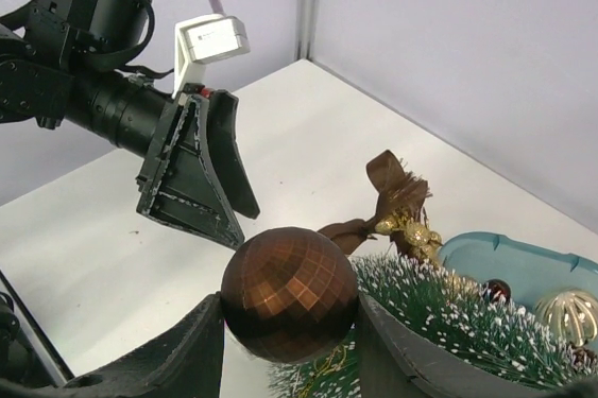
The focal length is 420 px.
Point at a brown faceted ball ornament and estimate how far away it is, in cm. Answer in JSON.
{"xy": [290, 281], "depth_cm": 13.1}
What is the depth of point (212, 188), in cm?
32.5
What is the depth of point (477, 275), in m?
0.556
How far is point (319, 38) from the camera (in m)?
0.891
